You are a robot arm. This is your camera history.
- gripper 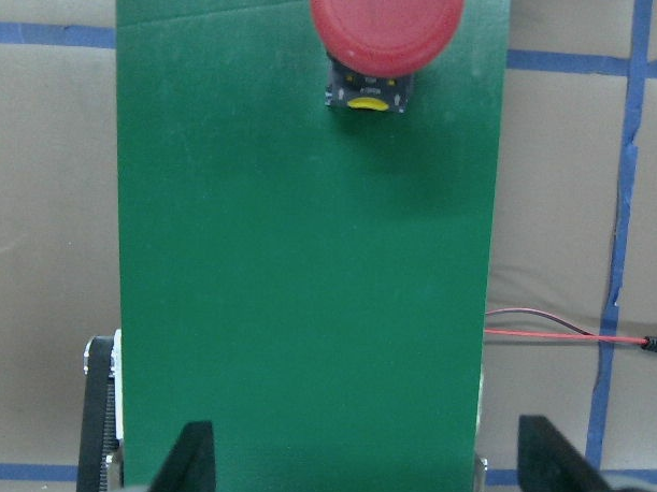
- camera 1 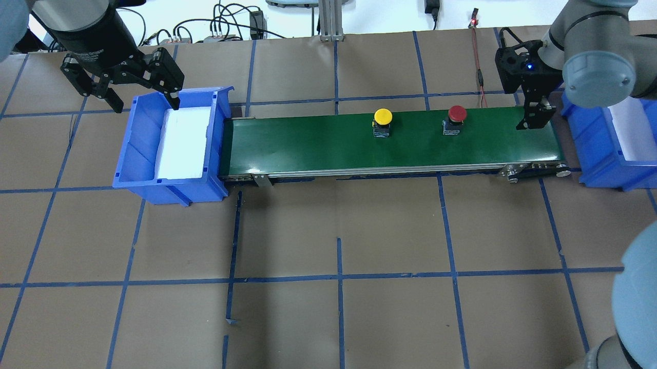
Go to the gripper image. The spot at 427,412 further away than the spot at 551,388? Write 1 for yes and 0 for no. 0
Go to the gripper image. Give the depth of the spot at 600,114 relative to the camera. Around 10.5 inches.
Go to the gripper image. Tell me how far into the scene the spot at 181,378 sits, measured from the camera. Somewhere near 8.0 inches.
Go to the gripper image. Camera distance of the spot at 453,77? The depth is 7.5 inches.
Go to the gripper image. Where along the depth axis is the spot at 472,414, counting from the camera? 8.2 inches, roughly.
